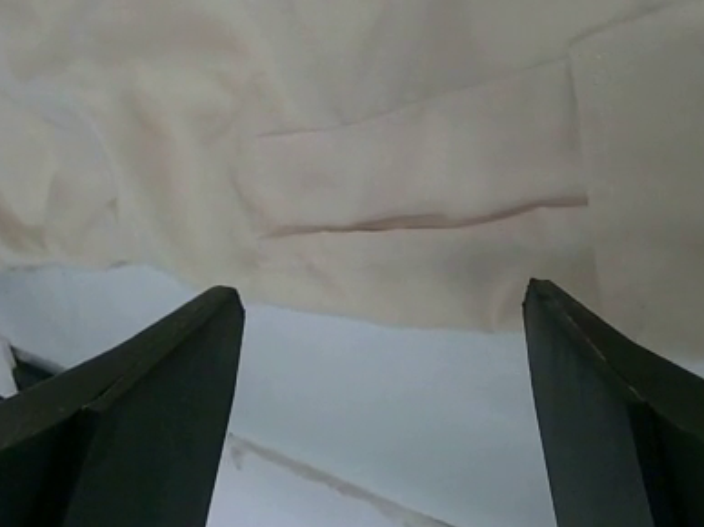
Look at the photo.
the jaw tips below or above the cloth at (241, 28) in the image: Below.
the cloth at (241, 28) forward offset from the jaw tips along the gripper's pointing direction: 140 millimetres.
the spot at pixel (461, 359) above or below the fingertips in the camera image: Below.
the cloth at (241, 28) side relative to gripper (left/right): Left.
